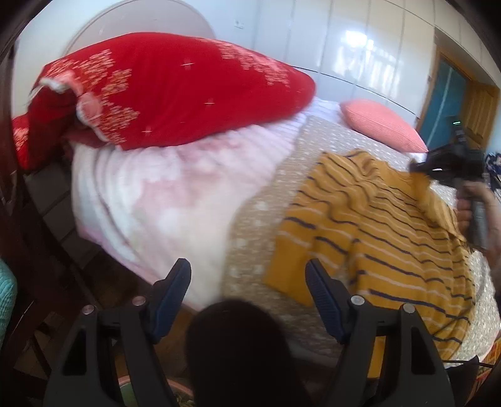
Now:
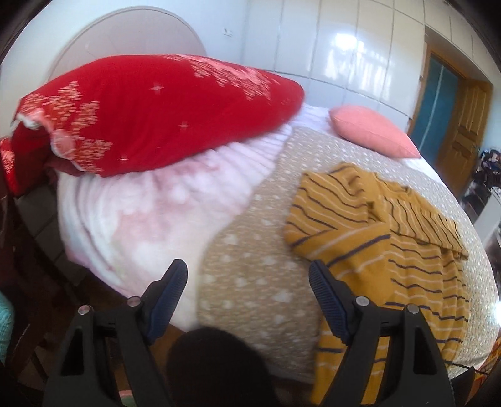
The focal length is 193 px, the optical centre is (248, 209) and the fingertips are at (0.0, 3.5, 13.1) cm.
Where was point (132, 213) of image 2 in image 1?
[158, 181]
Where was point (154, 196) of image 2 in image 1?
[181, 166]
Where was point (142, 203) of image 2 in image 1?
[168, 171]
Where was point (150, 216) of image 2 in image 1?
[177, 183]
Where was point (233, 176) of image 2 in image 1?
[256, 154]
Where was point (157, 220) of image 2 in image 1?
[185, 187]
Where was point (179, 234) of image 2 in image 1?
[209, 200]
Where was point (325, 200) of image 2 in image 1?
[342, 178]
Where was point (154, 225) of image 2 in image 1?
[182, 192]
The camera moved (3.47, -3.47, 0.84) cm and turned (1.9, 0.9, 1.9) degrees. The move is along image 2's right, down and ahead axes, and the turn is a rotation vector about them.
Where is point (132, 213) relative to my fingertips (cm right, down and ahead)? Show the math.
Same point in image 1: (158, 181)
Lens distortion: too large to triangulate
Estimated depth: about 25.4 cm
Right of the camera: about -17.4 cm
Down from the camera: about 0.5 cm
Offset = (right, down, depth) - fingertips = (-17.4, 0.5, 25.4) - (0.0, 3.5, 13.1) = (-17.4, -3.0, 12.3) cm
Between the fingers? no
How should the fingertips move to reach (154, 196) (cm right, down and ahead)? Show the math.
Same point in image 1: (181, 166)
Lens distortion: too large to triangulate
Estimated depth: about 28.7 cm
Right of the camera: about -15.1 cm
Down from the camera: about -2.1 cm
Offset = (right, down, depth) - fingertips = (-15.1, -2.1, 28.7) - (0.0, 3.5, 13.1) = (-15.1, -5.6, 15.6) cm
Between the fingers? no
